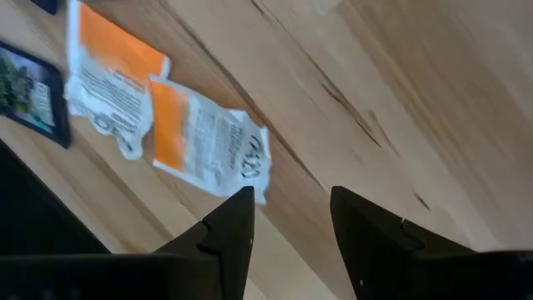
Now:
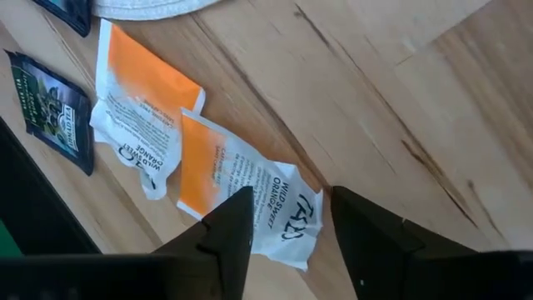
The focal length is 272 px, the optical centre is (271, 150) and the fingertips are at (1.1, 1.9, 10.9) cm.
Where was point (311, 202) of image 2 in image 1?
[260, 140]
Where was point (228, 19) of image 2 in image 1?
out of view
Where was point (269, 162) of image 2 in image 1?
[225, 111]
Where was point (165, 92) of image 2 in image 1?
[134, 61]
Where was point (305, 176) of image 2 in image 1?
[252, 118]
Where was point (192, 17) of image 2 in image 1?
out of view
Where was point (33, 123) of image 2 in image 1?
[4, 104]
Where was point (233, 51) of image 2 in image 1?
[189, 22]
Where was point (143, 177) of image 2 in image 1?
[120, 142]
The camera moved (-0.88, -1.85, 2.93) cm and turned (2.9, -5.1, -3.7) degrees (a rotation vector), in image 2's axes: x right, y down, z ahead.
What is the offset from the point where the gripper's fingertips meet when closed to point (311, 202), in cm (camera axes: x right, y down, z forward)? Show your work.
Same point in image 1: (260, 140)
Lens distortion: small
Without the rotation = (260, 140) rotated by (-2.9, 5.1, 3.7) degrees = (284, 154)
Disparity in y = 154 − 202 = -48 px
Pixels from centre = 154 − 150 = 4 px
Depth = (focal length × move down − pixels from centre × move ahead) / disparity = (272 × (-1.85) − 4 × 2.93) / (-48) = (-503.2 − 11.72) / (-48) = -514.92 / (-48) = 10.7 cm
Right of the camera = (x − centre x) × depth / focal length = (311 − 271) × 10.7 / 272 = 1.6 cm
Down from the camera = (y − centre y) × depth / focal length = (202 − 150) × 10.7 / 272 = 2.0 cm
From the fingertips = (right, down, depth) − fingertips = (1.6, 2.0, 10.7) − (1.1, 1.9, 10.9) = (0.5, 0.1, -0.2) cm
Would closing now pinch that exact spot? yes
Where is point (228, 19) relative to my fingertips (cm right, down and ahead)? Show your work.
Same point in image 1: out of view, so can't triangulate
Depth ≈ 10.7 cm
Right of the camera = (x − centre x) × depth / focal length = (228 − 271) × 10.7 / 272 = -1.7 cm
Down from the camera = (y − centre y) × depth / focal length = (19 − 150) × 10.7 / 272 = -5.2 cm
From the fingertips = (right, down, depth) − fingertips = (-1.7, -5.2, 10.7) − (1.1, 1.9, 10.9) = (-2.8, -7.1, -0.2) cm
Would closing now pinch that exact spot? no
